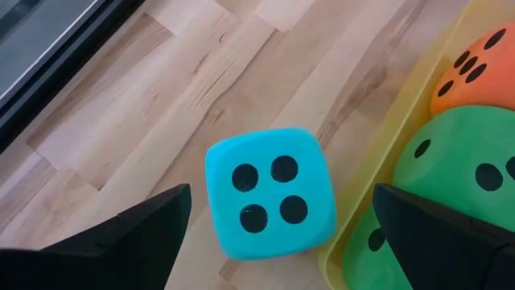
<question>Moving sideways, through which edge could the orange-red die near (476, 83) leave the frame only after the longer trip: right or left?</question>
<answer>left</answer>
<question>In a swap of the orange-red die near (476, 83) and the teal die near (270, 194), is the orange-red die near (476, 83)'s trip across the image toward the left or right?</question>
<answer>left</answer>
<question>To touch the teal die near (270, 194) and then the green die near (455, 168), should the gripper travel to the right or left?</question>
<answer>right</answer>
<question>Calling sorted(objects, key=lambda o: o.y) on pixel coordinates with y pointing down, which is first, the orange-red die near (476, 83) or the green die near (455, 168)?</question>
<answer>the orange-red die</answer>
<question>Would the orange-red die near (476, 83) have a smaller row number than the teal die near (270, 194) in an image array where row 0 is the top?</question>
<answer>yes</answer>
